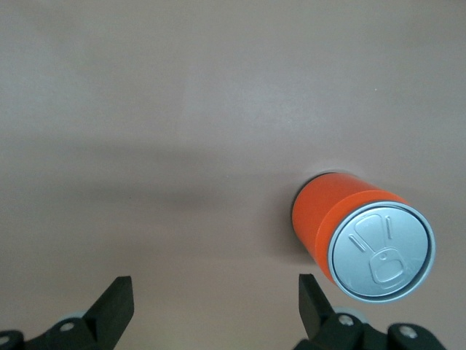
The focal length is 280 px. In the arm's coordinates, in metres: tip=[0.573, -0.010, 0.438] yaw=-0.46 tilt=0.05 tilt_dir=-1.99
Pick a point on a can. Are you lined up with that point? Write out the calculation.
Can: pixel (369, 240)
Where the gripper would land: (227, 170)
Gap right in the image ≈ 0.211 m
Gap up in the image ≈ -0.079 m
Image right, in the arm's axes = (cos(yaw), sin(yaw)) = (cos(-0.46), sin(-0.46)) = (0.896, -0.444)
Image up, in the arm's axes = (-sin(yaw), cos(yaw)) = (0.444, 0.896)
Move = gap right × image right + gap up × image up = 0.211 × (0.896, -0.444) + (-0.079) × (0.444, 0.896) = (0.154, -0.164) m
New position = tip + move = (0.573, -0.010) + (0.154, -0.164) = (0.727, -0.174) m
Distance to move = √(0.154² + (-0.164)²) = 0.225 m
Lined up (within 0.02 m)? 0.225 ≥ 0.02, so no
